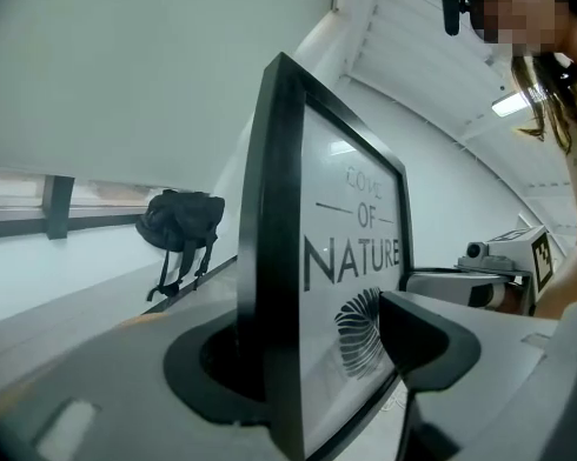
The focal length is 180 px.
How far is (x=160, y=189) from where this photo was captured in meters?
0.752

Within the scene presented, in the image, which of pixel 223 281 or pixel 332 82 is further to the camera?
pixel 332 82

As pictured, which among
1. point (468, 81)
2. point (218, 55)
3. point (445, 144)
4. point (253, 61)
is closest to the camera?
point (218, 55)

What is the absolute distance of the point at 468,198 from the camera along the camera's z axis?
5.880ft

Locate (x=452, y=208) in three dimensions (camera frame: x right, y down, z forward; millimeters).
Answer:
(2299, -250, 1856)

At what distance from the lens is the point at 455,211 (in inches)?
73.04

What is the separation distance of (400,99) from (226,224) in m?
2.588

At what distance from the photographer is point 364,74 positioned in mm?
1695

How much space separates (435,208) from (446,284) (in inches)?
102.49

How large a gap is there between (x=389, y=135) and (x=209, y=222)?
2274 mm

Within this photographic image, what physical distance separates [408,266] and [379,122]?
246.2 cm

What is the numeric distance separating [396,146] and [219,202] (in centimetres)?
218.8

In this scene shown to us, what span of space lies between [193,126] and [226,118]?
9.47 inches

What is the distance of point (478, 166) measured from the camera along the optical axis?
168.1 centimetres

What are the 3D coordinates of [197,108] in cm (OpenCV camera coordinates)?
(-42.2, -51.5, 65.0)

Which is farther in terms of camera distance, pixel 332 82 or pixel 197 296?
pixel 332 82

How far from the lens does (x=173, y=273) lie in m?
0.805

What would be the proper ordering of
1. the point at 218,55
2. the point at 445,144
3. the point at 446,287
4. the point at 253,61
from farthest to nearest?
1. the point at 445,144
2. the point at 253,61
3. the point at 218,55
4. the point at 446,287

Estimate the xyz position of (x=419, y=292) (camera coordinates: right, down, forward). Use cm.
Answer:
(9.6, 5.0, 10.9)

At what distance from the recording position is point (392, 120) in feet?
5.930

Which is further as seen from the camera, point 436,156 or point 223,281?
point 436,156

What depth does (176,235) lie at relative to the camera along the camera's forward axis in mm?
733

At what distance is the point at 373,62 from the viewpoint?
58.56 inches
